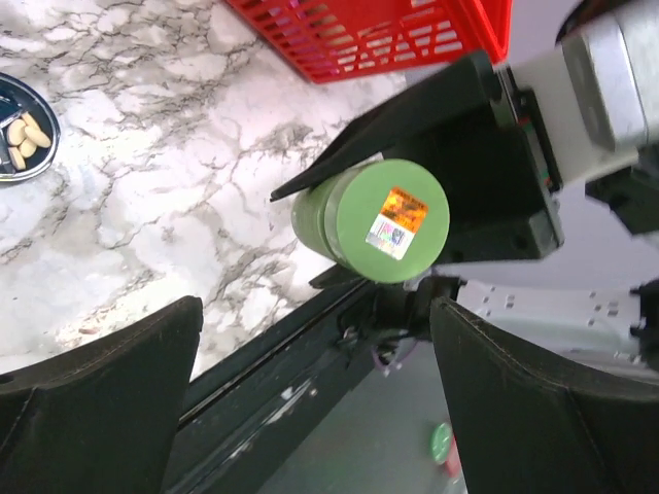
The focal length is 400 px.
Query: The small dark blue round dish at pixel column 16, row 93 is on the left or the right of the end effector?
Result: left
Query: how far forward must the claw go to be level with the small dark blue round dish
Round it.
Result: 7 inches
